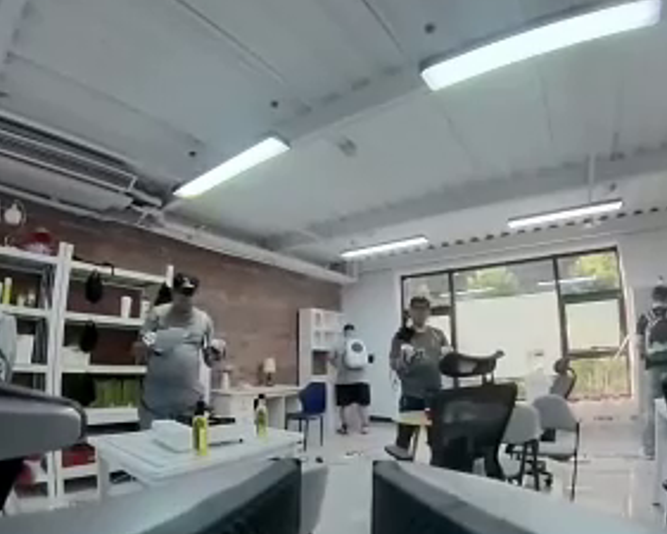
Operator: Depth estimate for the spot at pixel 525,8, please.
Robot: Depth: 1.54 metres.
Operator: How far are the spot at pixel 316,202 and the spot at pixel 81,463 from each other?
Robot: Around 3.42 metres.
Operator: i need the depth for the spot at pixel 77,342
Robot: Looks like 2.68 metres.
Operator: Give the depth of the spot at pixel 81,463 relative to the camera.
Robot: I'd estimate 2.28 metres.
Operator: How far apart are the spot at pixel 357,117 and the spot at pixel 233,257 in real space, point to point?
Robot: 3.03 metres
